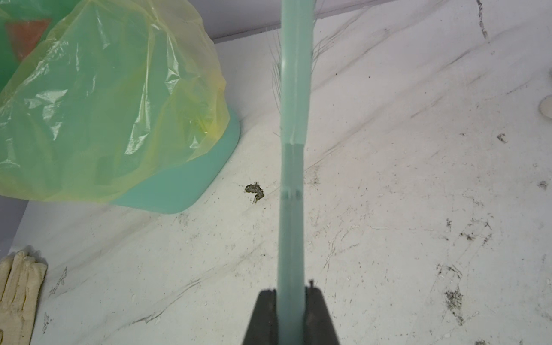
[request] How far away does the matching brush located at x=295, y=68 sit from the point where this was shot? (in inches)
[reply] 3.6 inches
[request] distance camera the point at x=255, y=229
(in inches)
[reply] 15.6 inches
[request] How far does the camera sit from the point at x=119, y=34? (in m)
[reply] 0.233 metres
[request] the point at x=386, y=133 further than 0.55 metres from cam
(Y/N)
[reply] N
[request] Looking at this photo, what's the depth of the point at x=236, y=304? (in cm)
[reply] 37.7 centimetres
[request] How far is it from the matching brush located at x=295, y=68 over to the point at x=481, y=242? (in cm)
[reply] 29.9 centimetres
